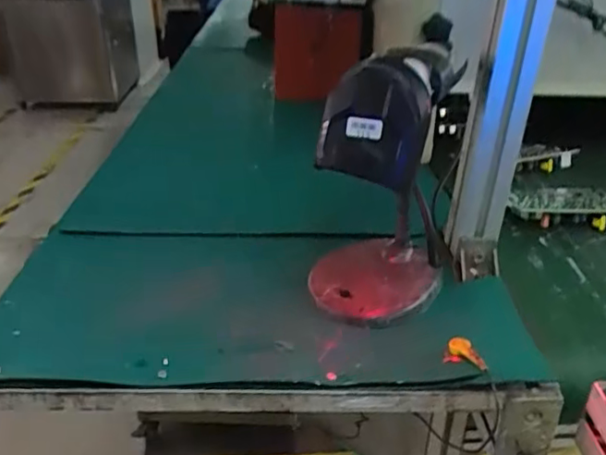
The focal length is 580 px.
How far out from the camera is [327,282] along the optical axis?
20.64 inches

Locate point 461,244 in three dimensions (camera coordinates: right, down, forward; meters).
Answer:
(0.154, 0.017, 0.565)

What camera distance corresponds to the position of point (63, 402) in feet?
1.399

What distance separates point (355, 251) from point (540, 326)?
0.592 feet

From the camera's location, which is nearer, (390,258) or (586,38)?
(390,258)

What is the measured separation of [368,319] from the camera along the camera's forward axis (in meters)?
0.490

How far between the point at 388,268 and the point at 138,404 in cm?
24.2

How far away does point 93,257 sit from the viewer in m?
0.575

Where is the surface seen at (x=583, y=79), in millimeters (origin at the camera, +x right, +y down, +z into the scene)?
(364, -193, 756)

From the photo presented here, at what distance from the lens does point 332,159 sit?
1.384ft

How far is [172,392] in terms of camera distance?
425 mm

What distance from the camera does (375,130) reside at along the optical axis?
1.313 feet

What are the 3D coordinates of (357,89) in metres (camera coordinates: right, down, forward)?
(0.036, -0.093, 0.392)

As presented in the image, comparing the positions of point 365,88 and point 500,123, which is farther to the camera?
point 500,123

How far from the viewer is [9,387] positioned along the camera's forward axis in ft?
1.371

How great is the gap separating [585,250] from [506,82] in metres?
0.219

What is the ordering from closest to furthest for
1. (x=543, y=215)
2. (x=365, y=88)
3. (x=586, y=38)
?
(x=365, y=88), (x=543, y=215), (x=586, y=38)

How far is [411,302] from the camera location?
495mm

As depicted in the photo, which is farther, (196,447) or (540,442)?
(196,447)

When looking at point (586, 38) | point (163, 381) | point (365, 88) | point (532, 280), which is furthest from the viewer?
point (586, 38)

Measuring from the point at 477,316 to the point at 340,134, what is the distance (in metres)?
0.213

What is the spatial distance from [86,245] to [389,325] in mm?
314

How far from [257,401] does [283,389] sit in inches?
0.85
